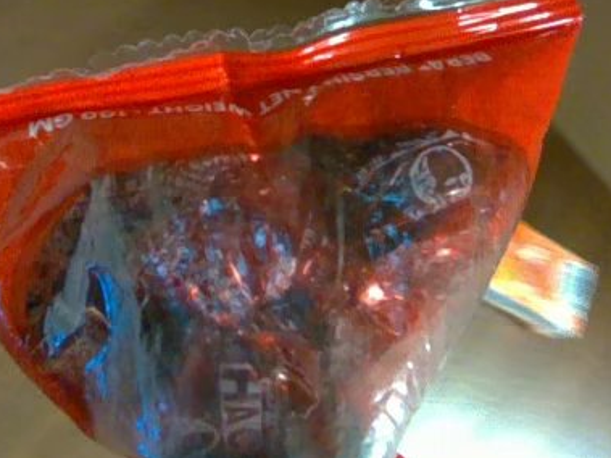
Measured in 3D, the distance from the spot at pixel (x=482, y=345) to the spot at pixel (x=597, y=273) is 113 millimeters.
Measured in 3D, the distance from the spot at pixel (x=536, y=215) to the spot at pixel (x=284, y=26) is 217 millimeters.
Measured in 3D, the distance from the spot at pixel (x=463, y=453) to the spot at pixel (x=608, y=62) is 264 millimeters.
